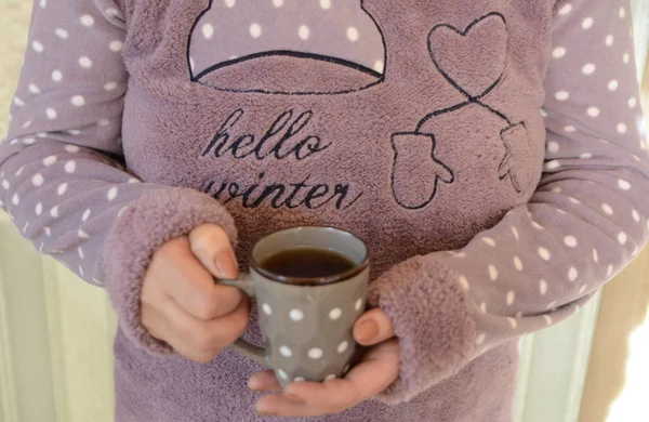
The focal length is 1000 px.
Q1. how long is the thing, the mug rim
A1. approx. 83 mm

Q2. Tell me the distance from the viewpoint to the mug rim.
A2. approx. 692 mm

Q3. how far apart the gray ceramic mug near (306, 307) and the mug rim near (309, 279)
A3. approx. 24 mm

